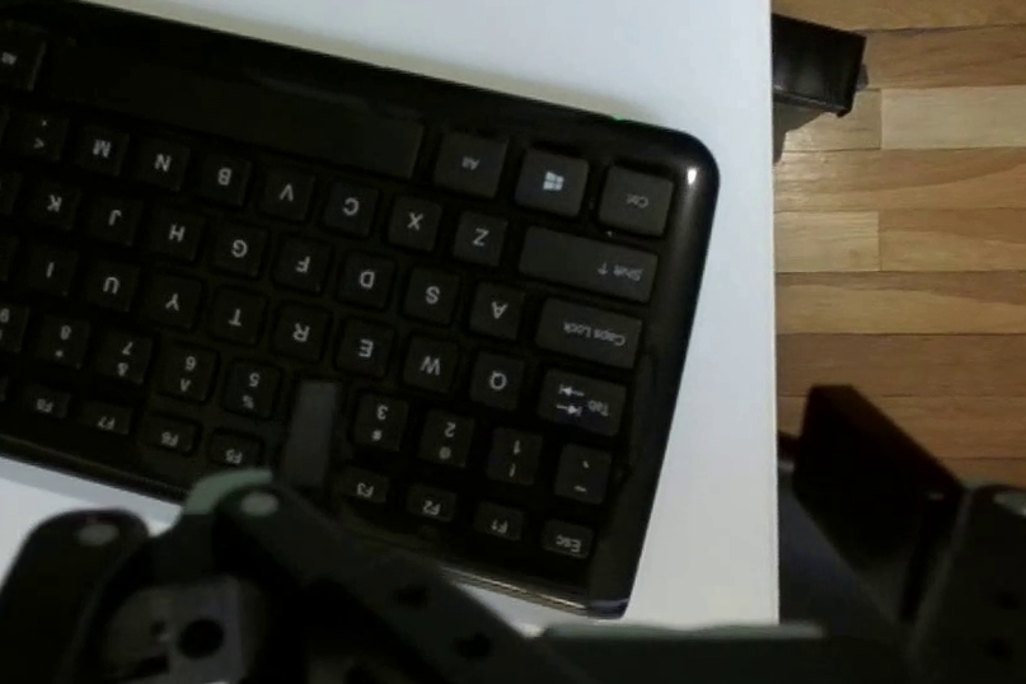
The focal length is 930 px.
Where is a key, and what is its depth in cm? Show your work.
Position in the image: (579, 262)
Edges: (523, 250), (654, 280)
Apparent size = √((654 - 523)² + (280 - 250)²) = 134 px
True size ≈ 3.7 cm
Depth = focal length × true size / apparent size = 930 × 3.7 / 134 = 25.7 cm
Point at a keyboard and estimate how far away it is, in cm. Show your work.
Position in the image: (8, 218)
Edges: (52, 466), (152, 18)
Apparent size = √((152 - 52)² + (466 - 18)²) = 459 px
True size ≈ 13.6 cm
Depth = focal length × true size / apparent size = 930 × 13.6 / 459 = 27.6 cm
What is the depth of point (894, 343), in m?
0.947
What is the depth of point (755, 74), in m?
0.274
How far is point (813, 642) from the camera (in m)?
0.096
